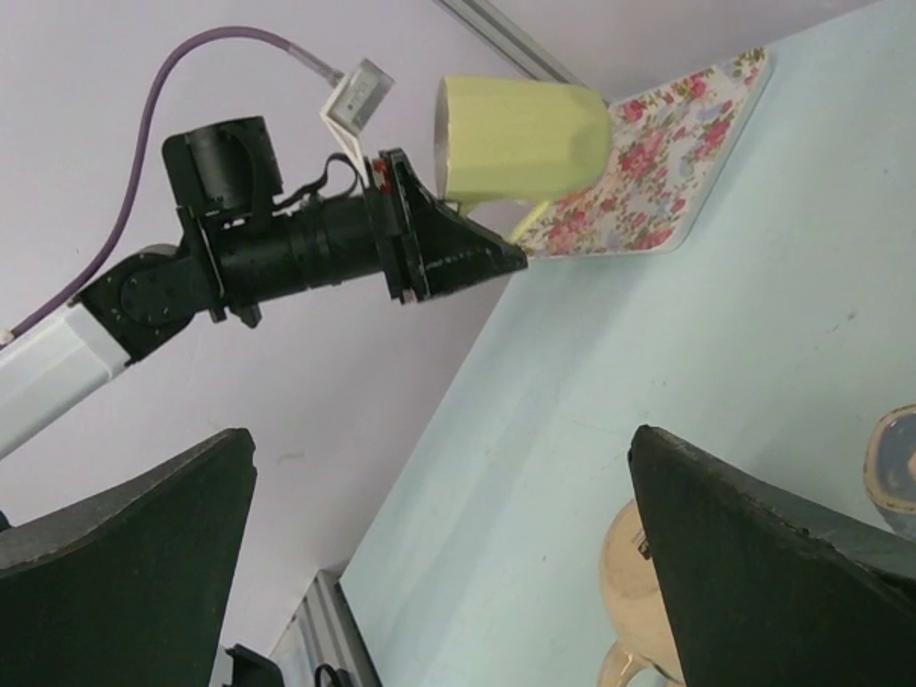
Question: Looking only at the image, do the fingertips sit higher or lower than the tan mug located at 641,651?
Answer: The fingertips are higher in the image.

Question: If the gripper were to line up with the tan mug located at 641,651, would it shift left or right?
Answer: The answer is right.

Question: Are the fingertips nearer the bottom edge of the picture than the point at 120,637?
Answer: No.

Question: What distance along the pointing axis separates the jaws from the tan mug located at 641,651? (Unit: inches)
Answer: 0.3 inches or so.

